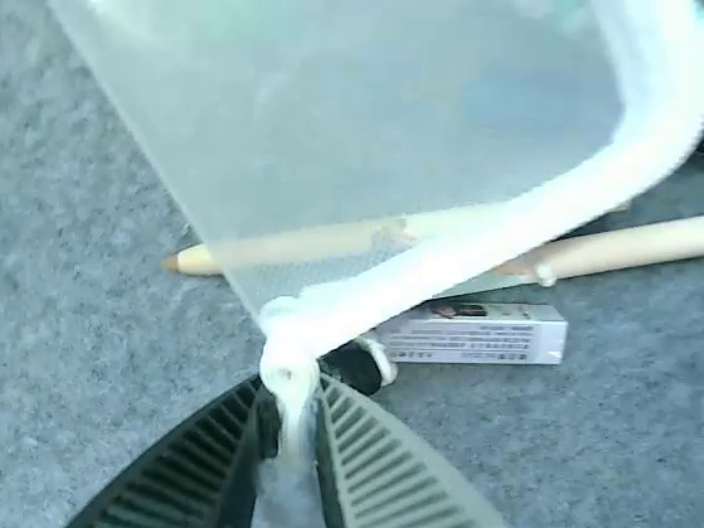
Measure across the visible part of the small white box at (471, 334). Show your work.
Physical span ~ 2.0 cm
Endpoints: (471, 303), (471, 364)
Apparent span = 364 - 303 = 61 px
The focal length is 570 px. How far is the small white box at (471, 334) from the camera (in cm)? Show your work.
Depth = focal length * physical span / apparent span = 570 * 2.0 / 61 = 18.7 cm
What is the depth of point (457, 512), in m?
0.086
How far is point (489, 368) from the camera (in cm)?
20.1
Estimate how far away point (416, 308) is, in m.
0.190
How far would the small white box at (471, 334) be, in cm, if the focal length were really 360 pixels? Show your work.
Depth = focal length * physical span / apparent span = 360 * 2.0 / 61 = 11.8 cm
